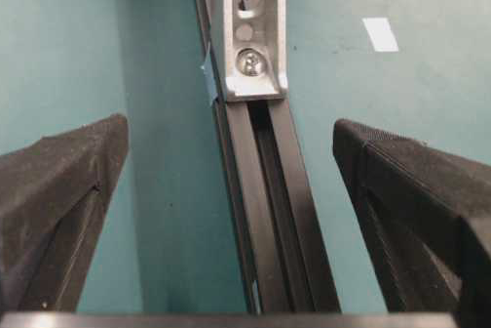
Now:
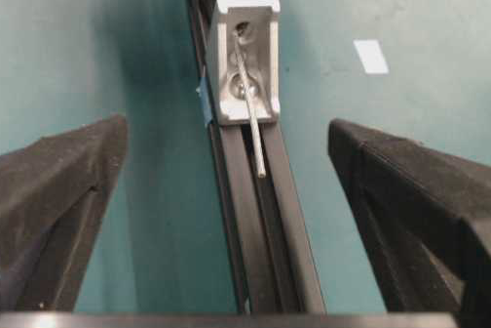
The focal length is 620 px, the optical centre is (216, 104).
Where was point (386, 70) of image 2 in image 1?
[396, 48]
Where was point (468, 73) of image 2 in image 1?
[480, 52]
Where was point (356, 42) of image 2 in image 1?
[364, 20]
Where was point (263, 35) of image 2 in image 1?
[270, 8]
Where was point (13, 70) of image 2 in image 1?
[12, 49]
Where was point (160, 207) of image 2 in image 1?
[164, 188]
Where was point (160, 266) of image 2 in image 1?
[164, 248]
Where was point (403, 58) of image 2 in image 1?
[414, 36]
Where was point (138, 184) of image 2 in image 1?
[142, 164]
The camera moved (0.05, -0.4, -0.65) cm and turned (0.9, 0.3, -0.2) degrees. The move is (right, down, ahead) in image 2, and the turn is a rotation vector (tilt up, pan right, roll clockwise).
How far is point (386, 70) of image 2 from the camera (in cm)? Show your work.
In image 1: (396, 48)
Lens distortion: small
With the camera's turn undone = (396, 48) rotated by (-0.9, -0.3, 0.2) degrees = (392, 59)
Parallax in y = 59 − 70 = -11 px
Pixels from centre = 59 − 104 = -45 px
Depth = (focal length × move down − pixels from centre × move ahead) ÷ parallax = (620 × (-0.4) − (-45) × (-0.65)) ÷ (-11) = (-248 − 29.25) ÷ (-11) = -277.25 ÷ (-11) = 25.2 cm
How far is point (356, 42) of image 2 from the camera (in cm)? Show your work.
In image 1: (364, 20)
Lens distortion: small
With the camera's turn undone = (364, 20) rotated by (-0.9, -0.3, 0.2) degrees = (361, 31)
Parallax in y = 31 − 42 = -11 px
Pixels from centre = 31 − 104 = -73 px
Depth = (focal length × move down − pixels from centre × move ahead) ÷ parallax = (620 × (-0.4) − (-73) × (-0.65)) ÷ (-11) = (-248 − 47.45) ÷ (-11) = -295.45 ÷ (-11) = 26.9 cm
